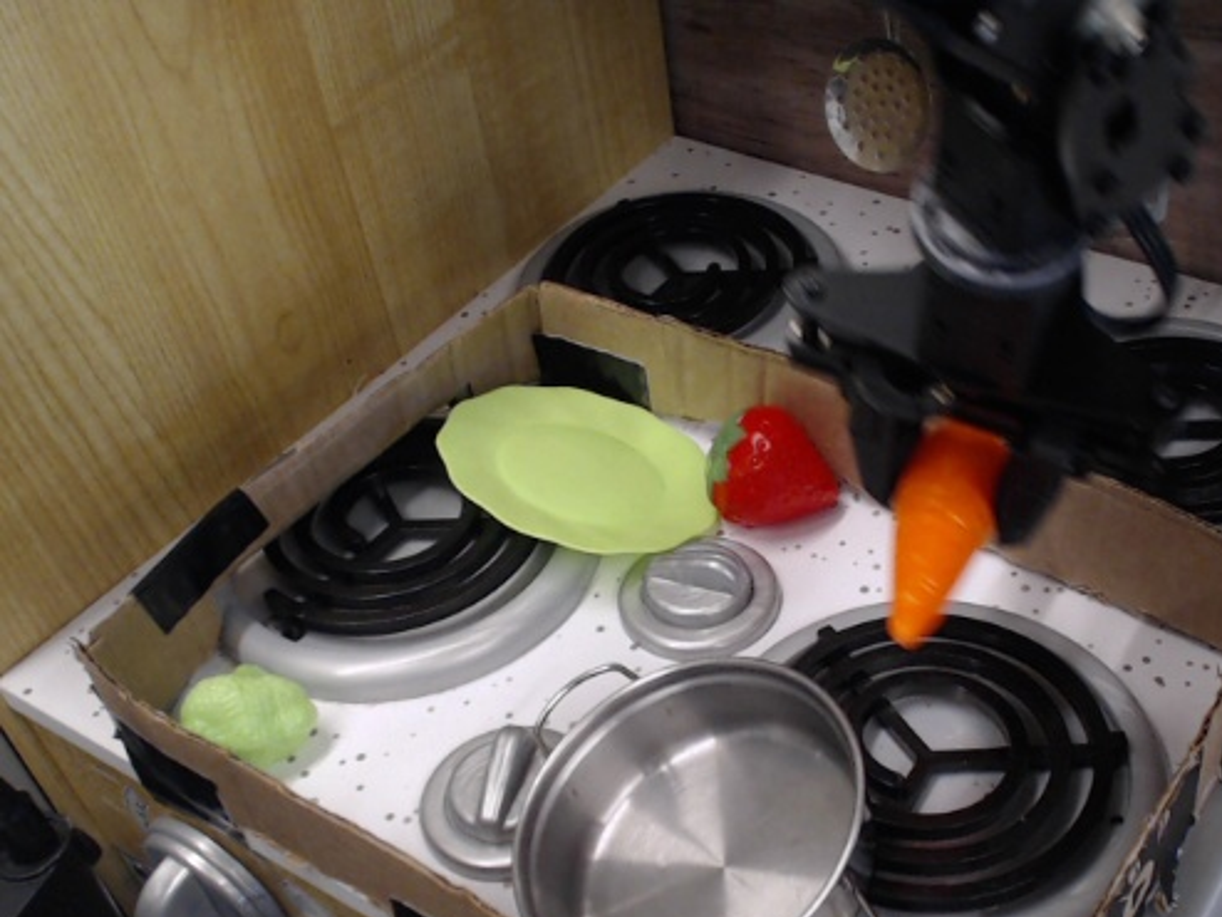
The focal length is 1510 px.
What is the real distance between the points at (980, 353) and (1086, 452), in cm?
4.5
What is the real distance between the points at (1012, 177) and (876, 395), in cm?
9.0
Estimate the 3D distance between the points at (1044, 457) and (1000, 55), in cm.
13.4
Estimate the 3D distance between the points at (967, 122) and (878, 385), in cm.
9.0
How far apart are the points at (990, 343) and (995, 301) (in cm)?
1.5
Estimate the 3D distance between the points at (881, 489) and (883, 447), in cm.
2.2
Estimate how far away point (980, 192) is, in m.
0.31
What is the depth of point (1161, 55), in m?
0.28
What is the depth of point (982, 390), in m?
0.36
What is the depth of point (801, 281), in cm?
37.8
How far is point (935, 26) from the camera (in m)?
0.24
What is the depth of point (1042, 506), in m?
0.39
